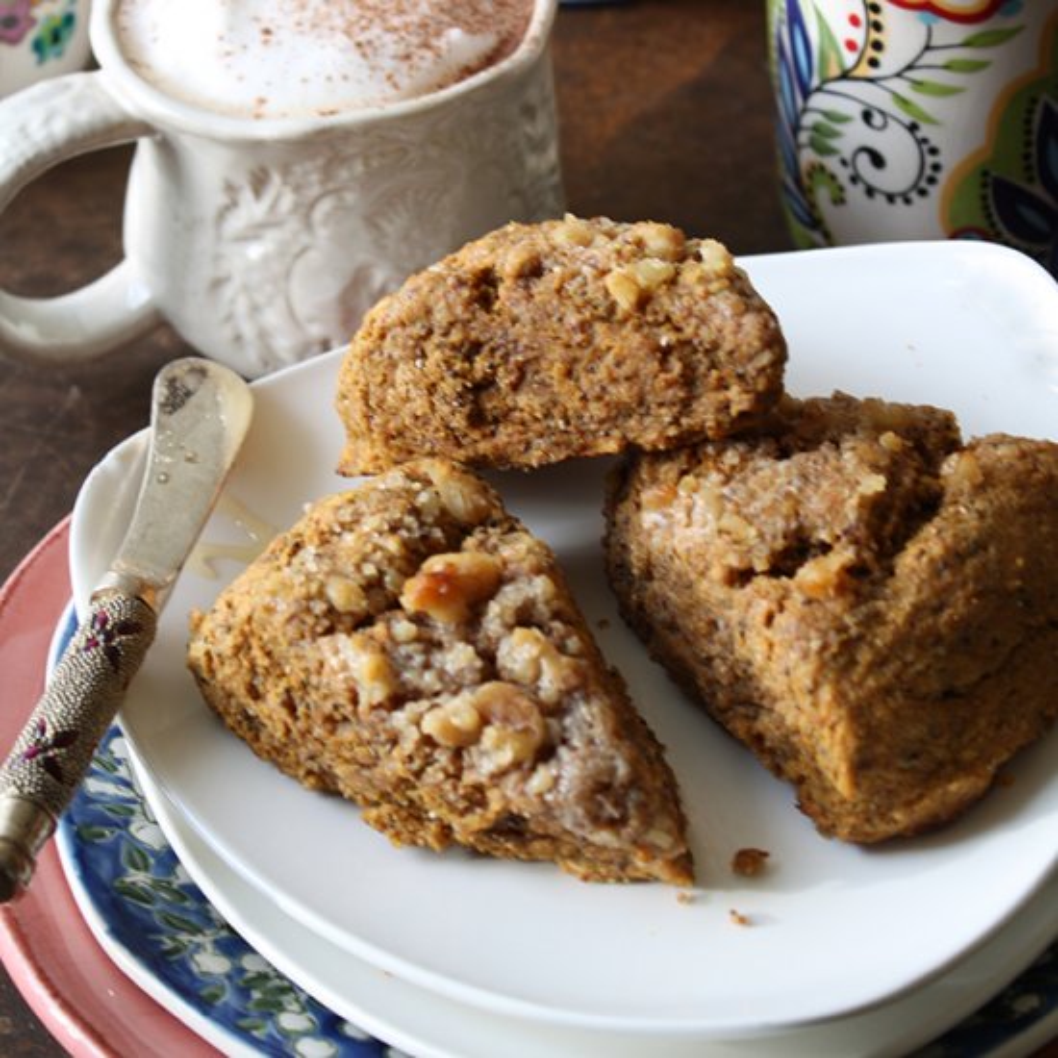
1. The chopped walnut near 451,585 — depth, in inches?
Roughly 16.2 inches.
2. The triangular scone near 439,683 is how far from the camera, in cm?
Estimated at 40.2 centimetres.
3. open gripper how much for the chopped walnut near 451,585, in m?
Around 0.011 metres across.
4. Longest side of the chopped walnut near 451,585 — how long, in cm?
1.7 centimetres or so.
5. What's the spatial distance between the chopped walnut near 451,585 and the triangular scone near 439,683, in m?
Roughly 0.018 metres.
